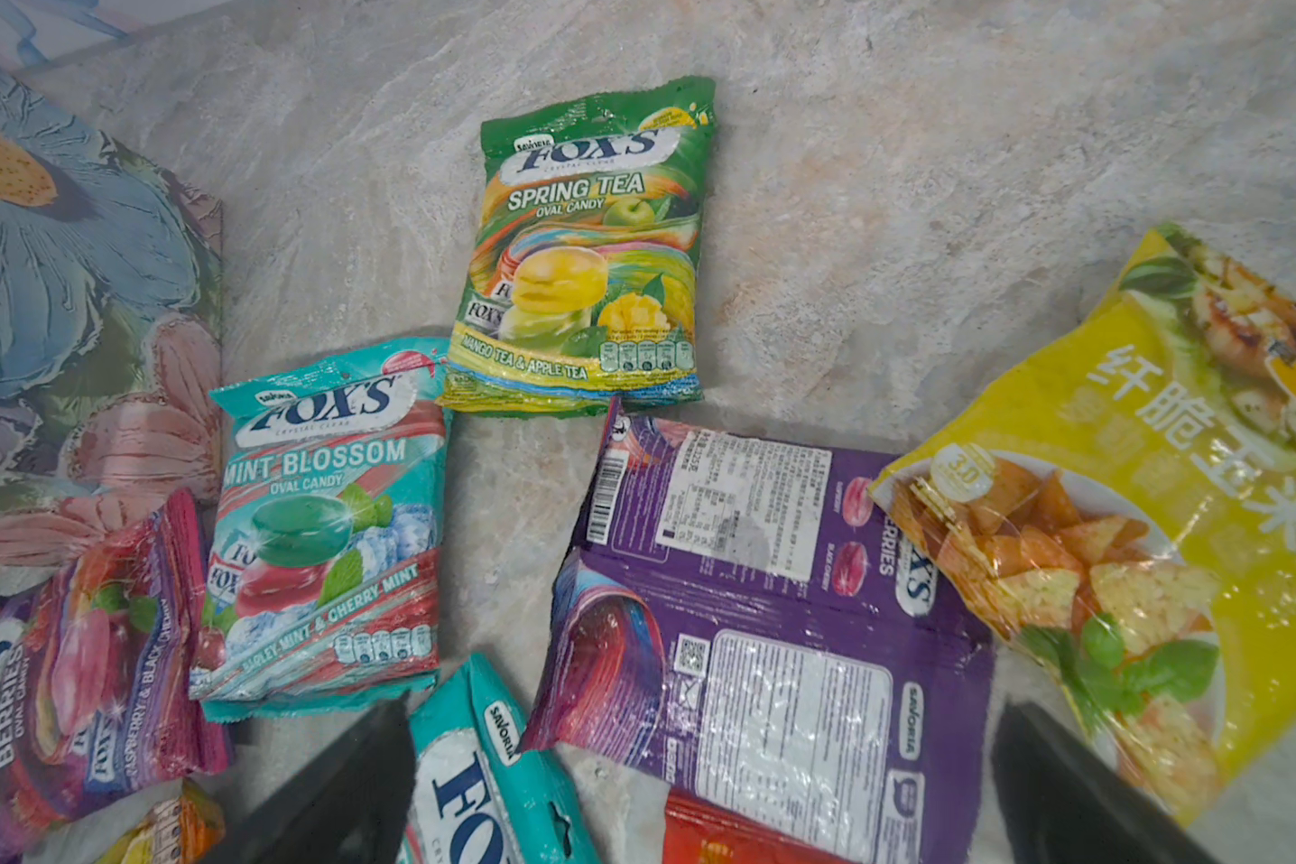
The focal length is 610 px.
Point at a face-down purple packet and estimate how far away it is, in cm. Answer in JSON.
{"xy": [778, 627], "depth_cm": 21.5}
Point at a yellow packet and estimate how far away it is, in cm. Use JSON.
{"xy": [1200, 505], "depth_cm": 18.8}
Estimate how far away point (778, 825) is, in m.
0.204
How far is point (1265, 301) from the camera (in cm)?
20.5
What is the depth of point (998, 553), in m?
0.210
